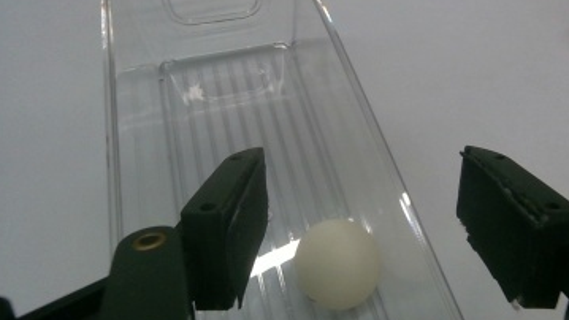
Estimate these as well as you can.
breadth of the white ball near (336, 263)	0.037 m
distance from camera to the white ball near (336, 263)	0.145 m
